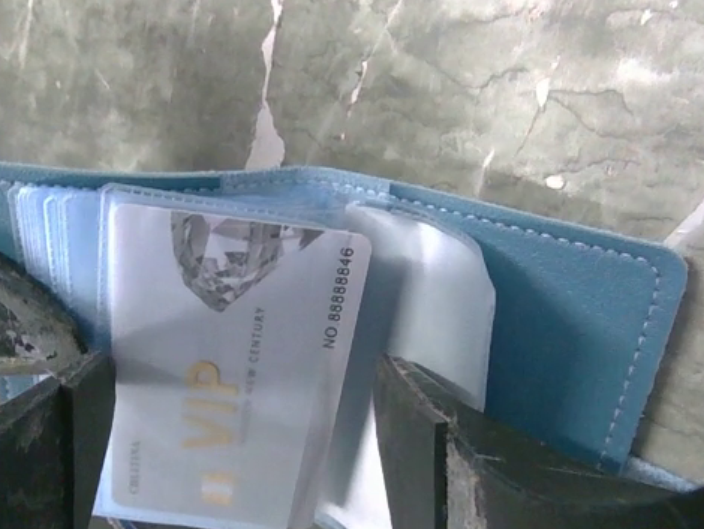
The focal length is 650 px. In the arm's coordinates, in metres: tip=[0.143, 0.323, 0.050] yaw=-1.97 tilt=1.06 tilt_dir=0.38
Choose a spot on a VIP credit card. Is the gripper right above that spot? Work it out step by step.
VIP credit card: pixel (231, 289)
Spot straight below the gripper: (242, 369)
Offset right in the image ≈ 0.006 m
Offset up in the image ≈ 0.021 m
Image right, in the arm's axes = (cos(yaw), sin(yaw)) = (cos(-1.97), sin(-1.97)) = (-0.389, -0.921)
Image up, in the arm's axes = (-sin(yaw), cos(yaw)) = (0.921, -0.389)
Move = offset right × image right + offset up × image up = 0.006 × (-0.389, -0.921) + 0.021 × (0.921, -0.389) = (0.017, -0.014) m
Goal = tip + move = (0.143, 0.323) + (0.017, -0.014) = (0.160, 0.309) m
Length of the move = √(0.017² + (-0.014)²) = 0.022 m
Lined up (within 0.02 m)? 0.022 ≥ 0.02, so no
